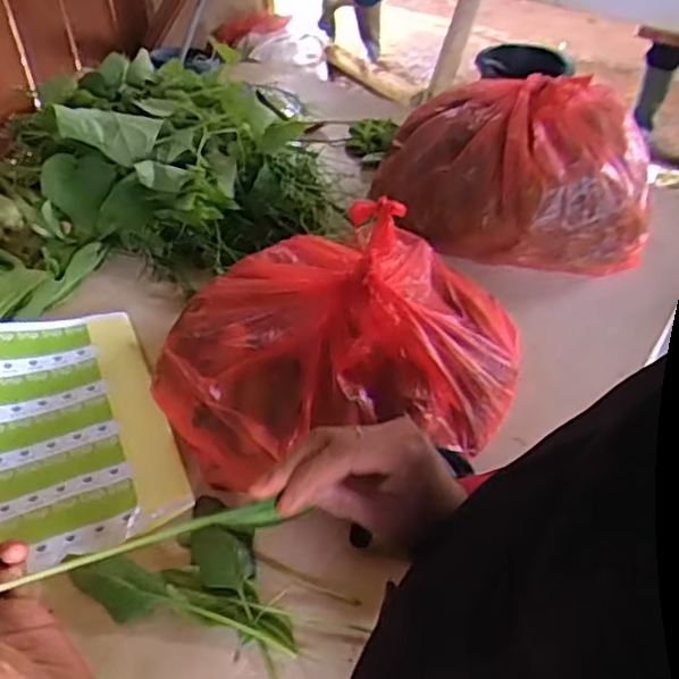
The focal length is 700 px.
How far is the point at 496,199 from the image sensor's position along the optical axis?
0.913 meters

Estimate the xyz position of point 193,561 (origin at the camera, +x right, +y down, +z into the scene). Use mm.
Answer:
(-137, 209, 662)

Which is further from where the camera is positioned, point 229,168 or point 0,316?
point 229,168

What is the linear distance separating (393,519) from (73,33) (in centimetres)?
272.0

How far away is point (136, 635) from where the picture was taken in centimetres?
61.4

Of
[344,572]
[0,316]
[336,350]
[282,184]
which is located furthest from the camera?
[282,184]

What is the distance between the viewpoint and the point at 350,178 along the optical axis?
44.92 inches

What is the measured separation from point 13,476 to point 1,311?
220 mm

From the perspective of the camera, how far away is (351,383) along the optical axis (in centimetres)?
70.3

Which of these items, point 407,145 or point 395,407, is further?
point 407,145

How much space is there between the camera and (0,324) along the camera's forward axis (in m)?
0.829

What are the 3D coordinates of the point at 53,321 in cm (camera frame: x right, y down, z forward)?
(-34.9, -2.1, 85.9)

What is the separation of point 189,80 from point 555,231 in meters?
0.603

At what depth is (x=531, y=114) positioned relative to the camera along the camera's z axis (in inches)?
36.89

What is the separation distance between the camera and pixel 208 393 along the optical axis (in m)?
0.703

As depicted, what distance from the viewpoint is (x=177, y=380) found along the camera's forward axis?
72.1cm

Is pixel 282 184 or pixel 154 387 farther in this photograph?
pixel 282 184

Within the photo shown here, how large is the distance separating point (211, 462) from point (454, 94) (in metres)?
0.648

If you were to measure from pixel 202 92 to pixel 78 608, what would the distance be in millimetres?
762

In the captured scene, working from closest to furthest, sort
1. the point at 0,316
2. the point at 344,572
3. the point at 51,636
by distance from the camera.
the point at 51,636, the point at 344,572, the point at 0,316

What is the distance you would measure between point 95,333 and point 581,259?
2.102 feet

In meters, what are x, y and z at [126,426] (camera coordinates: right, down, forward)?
(-0.234, 0.095, 0.772)

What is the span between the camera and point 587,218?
2.968ft
